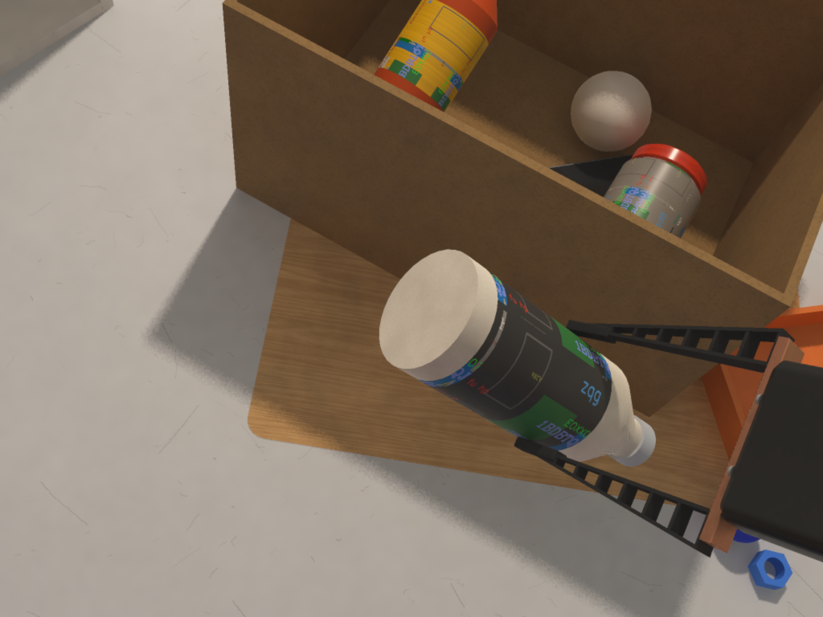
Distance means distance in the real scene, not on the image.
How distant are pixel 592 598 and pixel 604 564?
0.027 meters

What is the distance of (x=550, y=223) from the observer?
1.886 ft

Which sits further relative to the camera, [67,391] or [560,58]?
[560,58]

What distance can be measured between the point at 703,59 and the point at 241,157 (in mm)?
415

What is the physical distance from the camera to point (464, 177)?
58.0 centimetres

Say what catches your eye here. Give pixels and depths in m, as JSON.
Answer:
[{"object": "ball", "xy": [611, 111], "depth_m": 0.766}, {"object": "nut", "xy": [778, 565], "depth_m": 0.678}]

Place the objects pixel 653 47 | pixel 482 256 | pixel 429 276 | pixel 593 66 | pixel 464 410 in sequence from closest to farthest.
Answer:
1. pixel 429 276
2. pixel 482 256
3. pixel 464 410
4. pixel 653 47
5. pixel 593 66

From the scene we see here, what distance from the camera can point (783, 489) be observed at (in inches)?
13.93

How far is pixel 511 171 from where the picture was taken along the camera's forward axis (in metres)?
0.551

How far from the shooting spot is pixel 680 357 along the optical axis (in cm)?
62.7

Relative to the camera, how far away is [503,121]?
823 millimetres

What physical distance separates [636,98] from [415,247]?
0.251m

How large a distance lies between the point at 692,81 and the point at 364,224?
344mm

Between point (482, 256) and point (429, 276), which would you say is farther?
point (482, 256)

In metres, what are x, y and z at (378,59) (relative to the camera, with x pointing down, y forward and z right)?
(-0.238, 0.833, -0.032)

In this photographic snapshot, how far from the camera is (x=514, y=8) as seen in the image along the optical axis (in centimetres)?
83.7

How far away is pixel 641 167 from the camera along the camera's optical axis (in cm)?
72.2

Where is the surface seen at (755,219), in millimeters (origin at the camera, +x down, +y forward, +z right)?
(-72, 704, 277)
